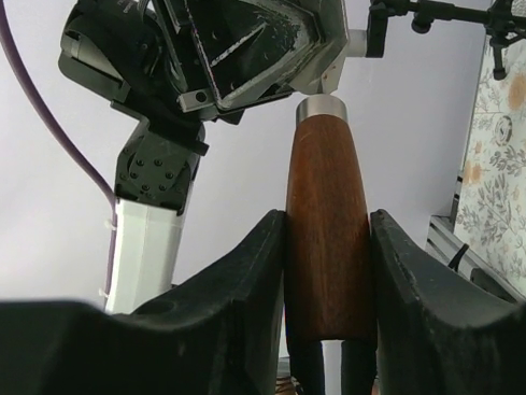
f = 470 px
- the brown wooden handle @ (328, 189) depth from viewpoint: 0.13 meters
